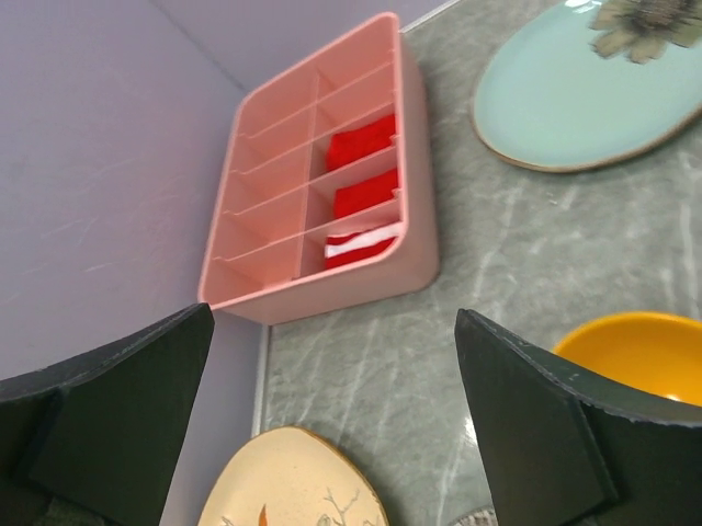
estimated depth of the spot at 679,146 = 0.31 metres
further back: the spot at 629,357 or the spot at 227,363 = The spot at 227,363
the spot at 59,79 vs the spot at 33,391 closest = The spot at 33,391
the spot at 227,365 depth from viewpoint = 0.47 metres
sensor-to-spot at 36,91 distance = 0.38 metres
range the spot at 33,391 to the spot at 227,365 = 0.42 metres
dist the spot at 36,91 to the spot at 59,79 = 0.03 metres
